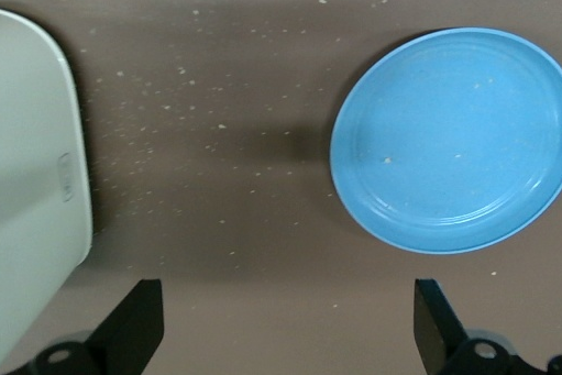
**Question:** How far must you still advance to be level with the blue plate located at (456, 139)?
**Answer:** 19.4 cm

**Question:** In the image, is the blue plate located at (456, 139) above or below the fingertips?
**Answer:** Above

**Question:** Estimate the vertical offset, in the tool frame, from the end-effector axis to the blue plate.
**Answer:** Up: 3.5 cm

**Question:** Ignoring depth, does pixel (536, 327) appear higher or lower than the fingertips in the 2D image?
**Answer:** Lower

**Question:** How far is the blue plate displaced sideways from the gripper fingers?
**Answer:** Right: 12.6 cm

